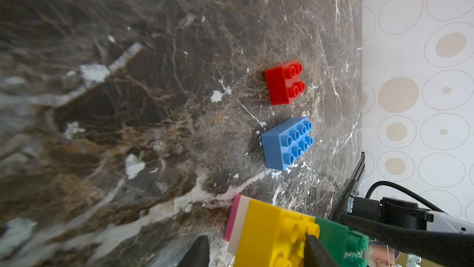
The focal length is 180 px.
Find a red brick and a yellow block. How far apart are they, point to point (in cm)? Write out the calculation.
Red brick: pixel (283, 81), depth ≈ 16.0 cm
Yellow block: pixel (265, 250), depth ≈ 8.2 cm
Gap in the image plane ≈ 9.7 cm
Depth gap = 16.0 - 8.2 = 7.8 cm
Total distance = sqrt(gap in the image plane^2 + depth gap^2) = sqrt(9.7^2 + 7.8^2) = 12.4 cm
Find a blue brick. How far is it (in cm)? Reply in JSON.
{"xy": [285, 142], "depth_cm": 15.7}
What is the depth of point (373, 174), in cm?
67.7
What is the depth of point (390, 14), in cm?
55.7
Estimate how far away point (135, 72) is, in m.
0.09
